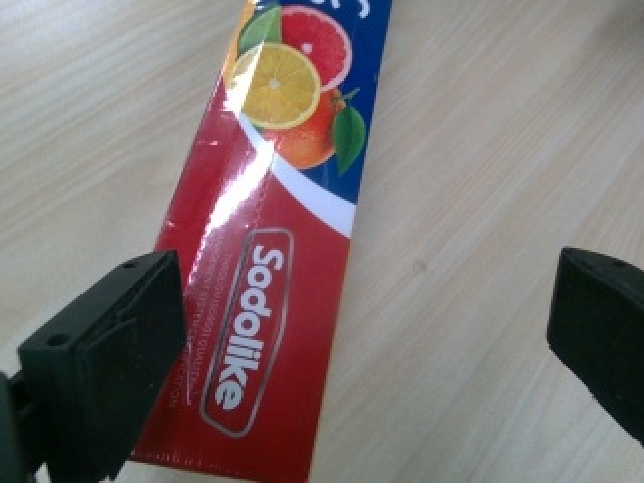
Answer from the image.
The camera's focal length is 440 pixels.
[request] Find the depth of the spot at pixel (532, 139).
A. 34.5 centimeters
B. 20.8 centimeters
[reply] B. 20.8 centimeters
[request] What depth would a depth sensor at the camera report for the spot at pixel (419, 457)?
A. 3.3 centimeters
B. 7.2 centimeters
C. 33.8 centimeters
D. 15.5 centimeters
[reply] D. 15.5 centimeters
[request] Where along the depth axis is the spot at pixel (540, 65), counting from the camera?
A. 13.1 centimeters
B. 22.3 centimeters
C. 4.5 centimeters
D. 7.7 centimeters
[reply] B. 22.3 centimeters
